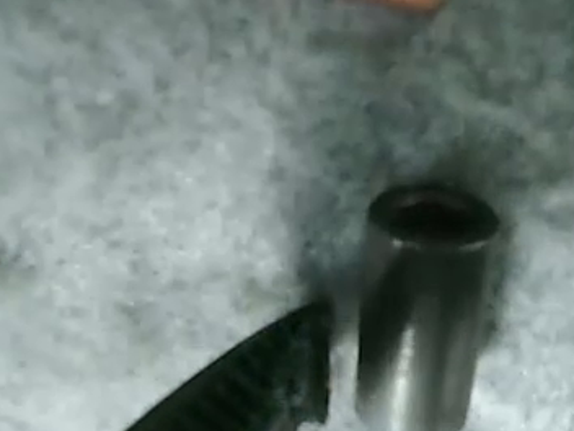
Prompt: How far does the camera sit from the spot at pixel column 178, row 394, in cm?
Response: 10.1 cm.

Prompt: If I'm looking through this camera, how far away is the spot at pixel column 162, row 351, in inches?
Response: 4.9 in.

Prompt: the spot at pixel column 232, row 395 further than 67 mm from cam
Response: Yes.

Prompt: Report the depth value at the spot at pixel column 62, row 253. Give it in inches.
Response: 4.7 in.

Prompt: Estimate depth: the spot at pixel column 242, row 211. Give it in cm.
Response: 11.1 cm.

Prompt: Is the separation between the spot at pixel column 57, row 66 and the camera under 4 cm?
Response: No.

